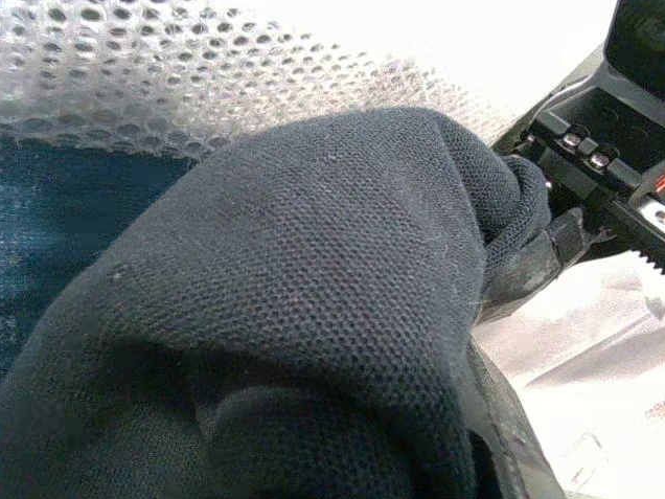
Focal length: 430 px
camera range to the spot at (148,70):
133 mm.
the spot at (60,257) vs the spot at (59,323) closest:
The spot at (59,323).
the spot at (487,37)/the spot at (60,109) farther from lens:
The spot at (487,37).
the spot at (78,327) distance from lens:
63 mm.
the spot at (120,427) camera depth:
73 mm.
